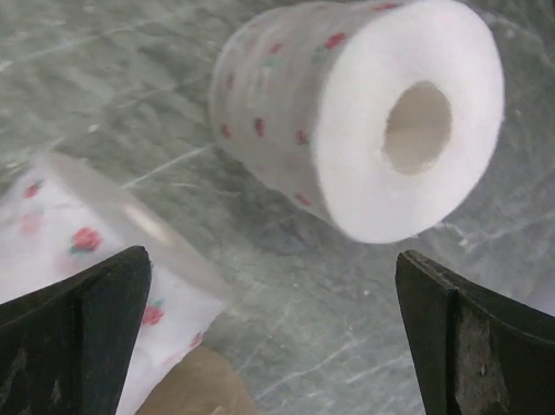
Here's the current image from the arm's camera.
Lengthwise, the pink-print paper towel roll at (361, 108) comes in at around 5.9 in.
